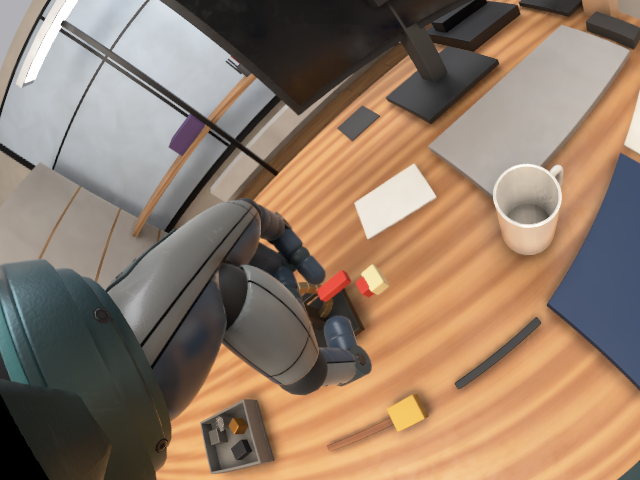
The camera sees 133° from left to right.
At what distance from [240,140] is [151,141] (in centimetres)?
82.5

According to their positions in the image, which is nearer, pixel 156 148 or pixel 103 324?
pixel 103 324

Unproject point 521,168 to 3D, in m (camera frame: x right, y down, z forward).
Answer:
(0.256, -0.091, 0.276)

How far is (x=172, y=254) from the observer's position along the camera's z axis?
2.78 inches

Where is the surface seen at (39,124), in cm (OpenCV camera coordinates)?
(-250.0, -102.9, 136.9)

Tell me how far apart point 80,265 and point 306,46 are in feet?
6.396

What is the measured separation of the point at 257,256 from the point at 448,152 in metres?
0.434

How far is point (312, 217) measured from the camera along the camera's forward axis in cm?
64.0

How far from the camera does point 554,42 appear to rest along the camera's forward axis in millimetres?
345

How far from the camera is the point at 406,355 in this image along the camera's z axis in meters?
0.370

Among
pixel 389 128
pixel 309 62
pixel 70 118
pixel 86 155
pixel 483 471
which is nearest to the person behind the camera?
pixel 483 471

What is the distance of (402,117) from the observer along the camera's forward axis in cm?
58.8

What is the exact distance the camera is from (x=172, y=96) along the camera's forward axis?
138.7 centimetres

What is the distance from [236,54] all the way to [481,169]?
0.497 m

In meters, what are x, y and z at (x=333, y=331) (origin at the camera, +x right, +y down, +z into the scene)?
(0.007, 0.047, 0.137)

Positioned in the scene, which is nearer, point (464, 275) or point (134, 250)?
point (464, 275)

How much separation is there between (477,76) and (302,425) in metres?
0.789

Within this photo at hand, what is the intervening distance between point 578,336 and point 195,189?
279.4 cm

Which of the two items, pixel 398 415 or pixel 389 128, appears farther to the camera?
pixel 389 128

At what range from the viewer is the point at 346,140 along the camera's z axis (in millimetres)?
686

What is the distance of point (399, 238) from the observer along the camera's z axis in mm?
466

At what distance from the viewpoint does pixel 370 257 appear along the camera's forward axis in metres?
0.490

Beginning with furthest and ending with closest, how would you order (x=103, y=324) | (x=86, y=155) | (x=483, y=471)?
1. (x=86, y=155)
2. (x=483, y=471)
3. (x=103, y=324)
